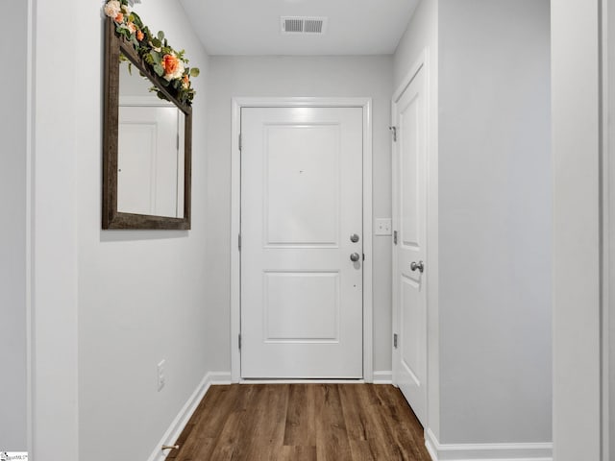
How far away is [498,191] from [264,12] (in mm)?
1616

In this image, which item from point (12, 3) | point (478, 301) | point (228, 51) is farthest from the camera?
point (228, 51)

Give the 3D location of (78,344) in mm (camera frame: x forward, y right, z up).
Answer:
(1291, -683, -340)

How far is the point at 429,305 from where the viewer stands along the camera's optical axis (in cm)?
215

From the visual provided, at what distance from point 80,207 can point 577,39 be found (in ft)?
4.49

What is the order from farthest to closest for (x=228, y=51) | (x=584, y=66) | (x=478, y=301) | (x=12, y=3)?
(x=228, y=51), (x=478, y=301), (x=12, y=3), (x=584, y=66)

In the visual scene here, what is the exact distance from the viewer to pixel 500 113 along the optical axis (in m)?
2.02

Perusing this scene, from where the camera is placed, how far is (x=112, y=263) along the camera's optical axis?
1538 mm

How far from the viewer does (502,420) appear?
2.01 m

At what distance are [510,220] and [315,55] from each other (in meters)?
1.78

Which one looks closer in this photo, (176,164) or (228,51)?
(176,164)

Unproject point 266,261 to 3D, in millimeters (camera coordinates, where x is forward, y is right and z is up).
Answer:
(3049, -288, -220)

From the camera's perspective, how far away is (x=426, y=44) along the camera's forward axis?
86.7 inches

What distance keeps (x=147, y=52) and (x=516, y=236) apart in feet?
5.98

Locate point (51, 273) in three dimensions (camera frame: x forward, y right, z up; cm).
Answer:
(119, -70, -12)

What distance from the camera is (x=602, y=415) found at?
2.81 feet

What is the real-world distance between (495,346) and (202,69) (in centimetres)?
240

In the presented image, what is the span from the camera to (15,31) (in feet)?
3.83

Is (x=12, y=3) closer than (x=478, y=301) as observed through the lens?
Yes

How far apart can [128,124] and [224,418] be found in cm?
170

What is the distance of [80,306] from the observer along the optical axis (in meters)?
1.31

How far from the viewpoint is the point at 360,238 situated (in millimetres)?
3043

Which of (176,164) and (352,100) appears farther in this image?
(352,100)
